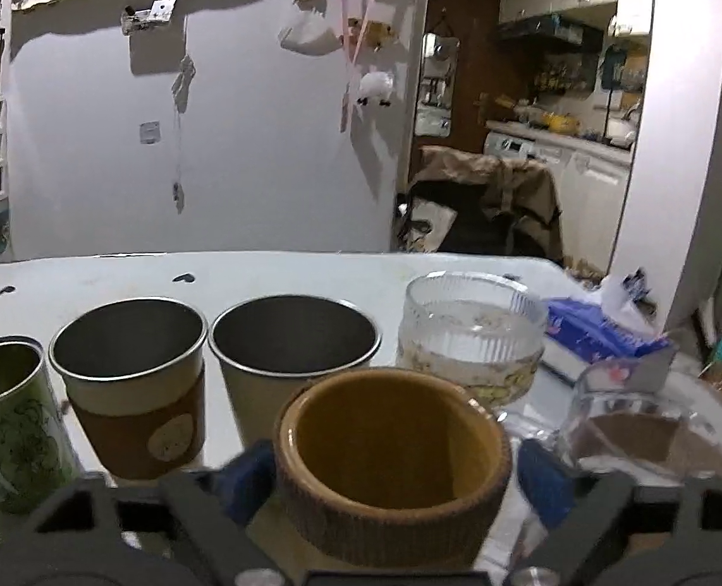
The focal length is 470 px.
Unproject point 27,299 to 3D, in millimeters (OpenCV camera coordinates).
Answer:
(-391, -1, 446)

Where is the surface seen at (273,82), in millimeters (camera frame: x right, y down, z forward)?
(-221, -516, 1053)

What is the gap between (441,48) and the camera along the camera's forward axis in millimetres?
2958

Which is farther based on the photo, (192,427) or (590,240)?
(590,240)

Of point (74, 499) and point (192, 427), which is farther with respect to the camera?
point (192, 427)

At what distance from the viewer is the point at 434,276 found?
240mm

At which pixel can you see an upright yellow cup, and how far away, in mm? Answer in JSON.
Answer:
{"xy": [392, 460], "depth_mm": 158}

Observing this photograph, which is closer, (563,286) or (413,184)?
(563,286)

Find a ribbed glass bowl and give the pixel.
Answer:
(471, 334)

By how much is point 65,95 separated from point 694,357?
214.8 cm

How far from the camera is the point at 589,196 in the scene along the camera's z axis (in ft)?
6.279

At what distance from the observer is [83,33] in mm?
906

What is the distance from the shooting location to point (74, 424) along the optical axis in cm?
27.7

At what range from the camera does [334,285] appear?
1.712ft

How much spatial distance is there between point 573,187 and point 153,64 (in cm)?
184.6

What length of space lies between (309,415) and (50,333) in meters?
0.382

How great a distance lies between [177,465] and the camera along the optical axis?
0.209 metres

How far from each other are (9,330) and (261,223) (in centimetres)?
84.5

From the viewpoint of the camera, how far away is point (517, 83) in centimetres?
307.8
